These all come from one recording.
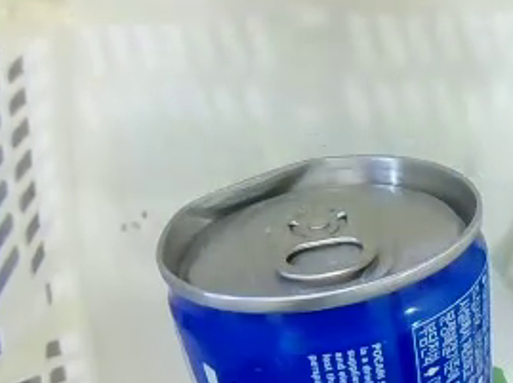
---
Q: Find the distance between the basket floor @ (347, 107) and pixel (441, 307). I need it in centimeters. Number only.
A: 18.4
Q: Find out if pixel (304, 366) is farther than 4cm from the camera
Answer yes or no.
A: yes
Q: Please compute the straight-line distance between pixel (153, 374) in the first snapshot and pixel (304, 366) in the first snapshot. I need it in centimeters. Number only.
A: 22.5
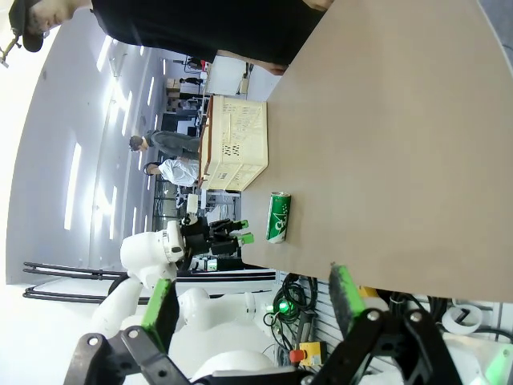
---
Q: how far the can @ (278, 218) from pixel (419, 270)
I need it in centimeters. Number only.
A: 47.4
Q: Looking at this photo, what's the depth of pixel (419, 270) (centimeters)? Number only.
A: 32.7
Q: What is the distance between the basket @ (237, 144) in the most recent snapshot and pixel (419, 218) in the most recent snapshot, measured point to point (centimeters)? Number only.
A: 69.7
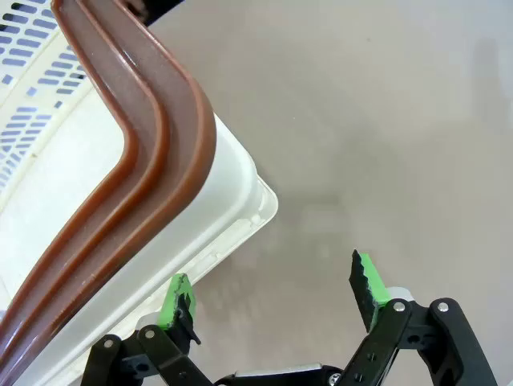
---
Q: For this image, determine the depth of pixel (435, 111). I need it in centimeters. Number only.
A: 23.1
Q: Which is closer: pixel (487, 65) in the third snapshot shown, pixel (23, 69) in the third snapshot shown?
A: pixel (23, 69) in the third snapshot shown
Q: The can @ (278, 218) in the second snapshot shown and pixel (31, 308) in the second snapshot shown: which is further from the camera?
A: pixel (31, 308) in the second snapshot shown
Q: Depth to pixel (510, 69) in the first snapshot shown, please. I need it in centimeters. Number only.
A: 26.1
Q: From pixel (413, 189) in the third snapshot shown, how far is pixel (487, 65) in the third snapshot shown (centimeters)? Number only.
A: 18.2
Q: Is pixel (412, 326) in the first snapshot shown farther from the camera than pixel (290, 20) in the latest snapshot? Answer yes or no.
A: no
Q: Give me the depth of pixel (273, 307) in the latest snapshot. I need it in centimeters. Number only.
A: 24.1
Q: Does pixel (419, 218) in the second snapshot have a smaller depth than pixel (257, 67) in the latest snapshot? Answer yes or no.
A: no
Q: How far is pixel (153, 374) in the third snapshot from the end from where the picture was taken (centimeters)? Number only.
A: 30.5
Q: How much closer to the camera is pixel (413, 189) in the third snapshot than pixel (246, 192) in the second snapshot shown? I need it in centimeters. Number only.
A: 101.5
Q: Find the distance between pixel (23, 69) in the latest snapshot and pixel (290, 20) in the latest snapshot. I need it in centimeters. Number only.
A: 27.1
